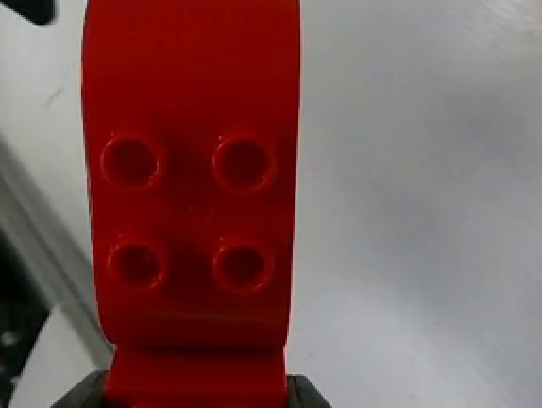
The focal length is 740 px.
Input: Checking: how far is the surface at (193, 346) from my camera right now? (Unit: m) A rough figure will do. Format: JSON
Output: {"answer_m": 0.13}
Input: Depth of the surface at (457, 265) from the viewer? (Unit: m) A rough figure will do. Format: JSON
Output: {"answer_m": 0.33}
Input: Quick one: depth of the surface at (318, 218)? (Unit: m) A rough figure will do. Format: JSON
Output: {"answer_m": 0.38}
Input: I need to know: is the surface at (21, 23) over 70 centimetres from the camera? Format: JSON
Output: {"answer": false}
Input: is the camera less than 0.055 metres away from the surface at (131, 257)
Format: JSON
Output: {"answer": false}
